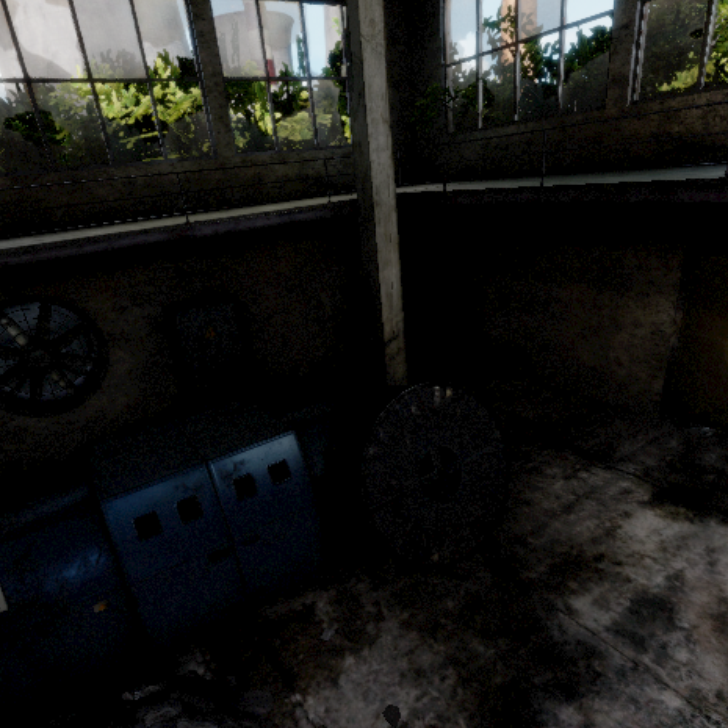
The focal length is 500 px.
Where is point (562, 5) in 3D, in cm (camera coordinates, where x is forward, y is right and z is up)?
(854, 320, 577)

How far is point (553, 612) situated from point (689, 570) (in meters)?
1.73

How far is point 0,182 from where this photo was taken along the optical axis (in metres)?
7.86

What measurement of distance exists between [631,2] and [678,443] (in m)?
6.60

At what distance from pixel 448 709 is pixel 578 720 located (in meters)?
1.09

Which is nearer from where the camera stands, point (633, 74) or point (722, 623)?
point (722, 623)

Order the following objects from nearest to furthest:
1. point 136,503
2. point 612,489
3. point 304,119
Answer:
point 136,503
point 612,489
point 304,119

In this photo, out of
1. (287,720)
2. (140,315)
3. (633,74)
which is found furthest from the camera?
(140,315)

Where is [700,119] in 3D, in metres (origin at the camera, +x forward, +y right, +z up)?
(7.31, 4.66, 3.36)

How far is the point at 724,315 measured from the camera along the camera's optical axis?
7938 millimetres

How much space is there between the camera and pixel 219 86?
30.8 feet

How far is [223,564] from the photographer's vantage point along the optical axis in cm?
517

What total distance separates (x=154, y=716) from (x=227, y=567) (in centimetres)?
145

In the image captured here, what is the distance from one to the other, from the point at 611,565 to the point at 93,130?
16.4 metres

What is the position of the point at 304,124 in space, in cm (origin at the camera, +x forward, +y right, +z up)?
(1402, -166, 651)

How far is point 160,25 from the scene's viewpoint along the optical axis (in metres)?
66.6

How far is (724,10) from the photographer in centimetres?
1278

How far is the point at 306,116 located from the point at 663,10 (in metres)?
8.57

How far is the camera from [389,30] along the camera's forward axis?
434 inches

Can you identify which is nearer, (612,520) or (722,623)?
(722,623)

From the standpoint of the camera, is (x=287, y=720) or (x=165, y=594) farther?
(x=165, y=594)

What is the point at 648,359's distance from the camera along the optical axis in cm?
874

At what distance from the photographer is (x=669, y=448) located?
798cm
